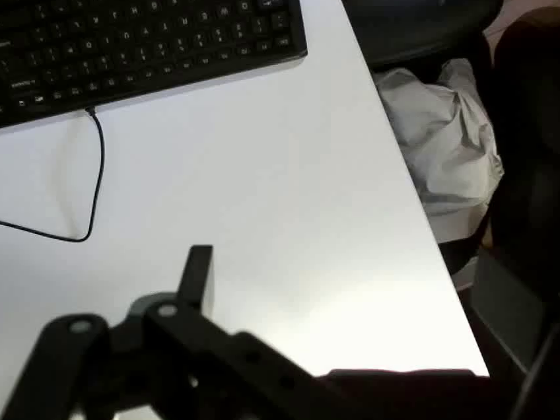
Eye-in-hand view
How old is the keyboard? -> I can't tell the keyboard's age from a photo.
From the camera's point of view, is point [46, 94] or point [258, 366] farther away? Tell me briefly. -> As for point [258, 366] and point [46, 94], the farther away is point [46, 94].
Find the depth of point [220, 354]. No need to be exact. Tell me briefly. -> Seen from the camera, point [220, 354] lies at a depth of 9 cm.
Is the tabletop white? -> Yes, the tabletop is white.
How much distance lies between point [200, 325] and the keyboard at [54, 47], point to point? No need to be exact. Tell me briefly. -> A string stretched from point [200, 325] to the keyboard at [54, 47] would measure 43 cm.
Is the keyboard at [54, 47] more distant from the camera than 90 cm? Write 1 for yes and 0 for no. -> 0
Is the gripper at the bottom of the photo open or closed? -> The gripper looks open, with its jaws well apart.
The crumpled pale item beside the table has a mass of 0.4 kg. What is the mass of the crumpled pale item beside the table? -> 0.4 kg
